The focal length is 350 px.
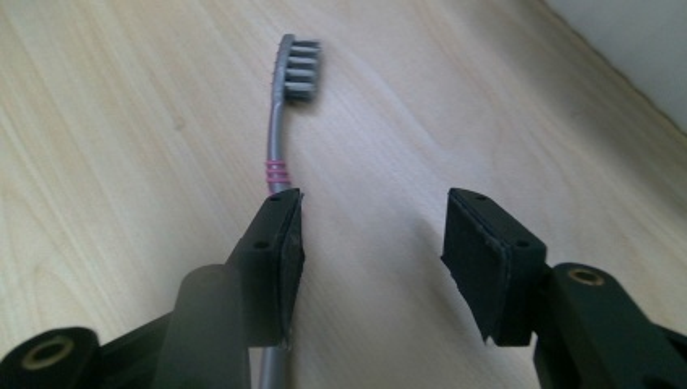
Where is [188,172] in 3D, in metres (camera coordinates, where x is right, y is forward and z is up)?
(-0.065, 0.149, 0.009)

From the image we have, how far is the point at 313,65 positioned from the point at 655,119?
0.134 metres

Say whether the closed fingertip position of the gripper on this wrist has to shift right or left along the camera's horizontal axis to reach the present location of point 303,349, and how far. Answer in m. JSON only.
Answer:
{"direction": "left", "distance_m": 0.023}

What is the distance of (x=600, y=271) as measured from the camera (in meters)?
0.066

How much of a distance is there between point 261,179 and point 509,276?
4.07 inches

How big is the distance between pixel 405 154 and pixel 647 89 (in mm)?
91

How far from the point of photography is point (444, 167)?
0.138 metres

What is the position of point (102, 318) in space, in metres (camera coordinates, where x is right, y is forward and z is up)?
(-0.095, 0.138, -0.049)

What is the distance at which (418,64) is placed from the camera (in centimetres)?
14.9

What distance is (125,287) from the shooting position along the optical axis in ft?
0.460

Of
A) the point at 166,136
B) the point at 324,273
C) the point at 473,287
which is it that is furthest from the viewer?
the point at 166,136

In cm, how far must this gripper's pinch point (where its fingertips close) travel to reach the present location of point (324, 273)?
3.6

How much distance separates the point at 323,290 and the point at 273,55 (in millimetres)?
104

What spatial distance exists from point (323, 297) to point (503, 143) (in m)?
0.092

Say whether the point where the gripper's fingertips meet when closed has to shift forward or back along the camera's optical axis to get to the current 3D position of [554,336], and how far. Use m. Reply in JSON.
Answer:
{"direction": "back", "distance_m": 0.048}

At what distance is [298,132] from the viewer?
0.486 ft

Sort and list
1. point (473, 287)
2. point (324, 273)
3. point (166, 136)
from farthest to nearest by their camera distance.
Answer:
point (166, 136) > point (324, 273) > point (473, 287)

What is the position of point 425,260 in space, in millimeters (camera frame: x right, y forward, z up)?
(31, 132, -25)

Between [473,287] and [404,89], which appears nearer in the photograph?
[473,287]

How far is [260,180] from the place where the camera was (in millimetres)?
145

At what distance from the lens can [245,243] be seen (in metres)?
0.073

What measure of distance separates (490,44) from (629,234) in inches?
3.56

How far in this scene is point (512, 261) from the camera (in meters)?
0.069

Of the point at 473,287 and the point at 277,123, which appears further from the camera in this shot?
the point at 277,123

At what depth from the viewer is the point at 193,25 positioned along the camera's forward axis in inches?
6.57

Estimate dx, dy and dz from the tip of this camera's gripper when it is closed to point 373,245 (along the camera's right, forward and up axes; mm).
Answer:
(3, 22, -13)
